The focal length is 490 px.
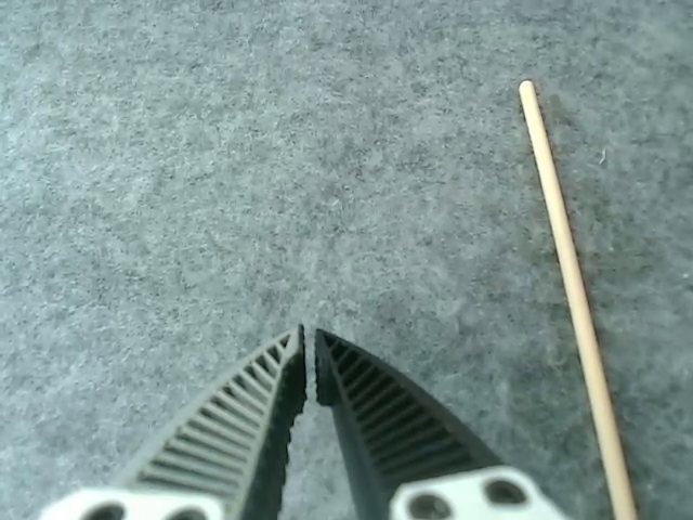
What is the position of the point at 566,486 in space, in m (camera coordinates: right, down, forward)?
(0.066, 0.067, 0.146)

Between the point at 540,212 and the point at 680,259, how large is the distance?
4.7cm

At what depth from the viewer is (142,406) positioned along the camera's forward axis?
0.553 ft

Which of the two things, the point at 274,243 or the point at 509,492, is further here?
the point at 274,243

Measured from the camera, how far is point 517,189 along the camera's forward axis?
0.593 feet

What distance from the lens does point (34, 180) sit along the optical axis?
206 millimetres

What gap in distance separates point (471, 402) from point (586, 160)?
9.9 centimetres

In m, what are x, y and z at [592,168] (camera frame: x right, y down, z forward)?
(0.091, -0.034, 0.181)

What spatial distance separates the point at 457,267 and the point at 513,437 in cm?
5.8

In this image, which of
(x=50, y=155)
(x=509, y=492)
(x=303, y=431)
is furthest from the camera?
(x=50, y=155)

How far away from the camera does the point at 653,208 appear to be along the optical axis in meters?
0.173

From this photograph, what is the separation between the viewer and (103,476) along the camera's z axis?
0.162m

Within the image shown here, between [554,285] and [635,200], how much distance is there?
44 mm

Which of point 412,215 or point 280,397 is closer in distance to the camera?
point 280,397

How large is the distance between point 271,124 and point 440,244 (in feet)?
0.283

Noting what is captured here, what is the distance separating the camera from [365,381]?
0.111 metres

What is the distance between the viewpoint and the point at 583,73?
19.5cm

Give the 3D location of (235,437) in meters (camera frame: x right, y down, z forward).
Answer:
(-0.020, 0.033, 0.091)

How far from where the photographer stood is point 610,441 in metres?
0.146

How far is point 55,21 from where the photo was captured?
0.239 meters

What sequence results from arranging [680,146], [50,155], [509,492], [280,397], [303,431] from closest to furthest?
1. [509,492]
2. [280,397]
3. [303,431]
4. [680,146]
5. [50,155]

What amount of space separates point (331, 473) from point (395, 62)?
161 millimetres

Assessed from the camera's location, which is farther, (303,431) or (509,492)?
(303,431)
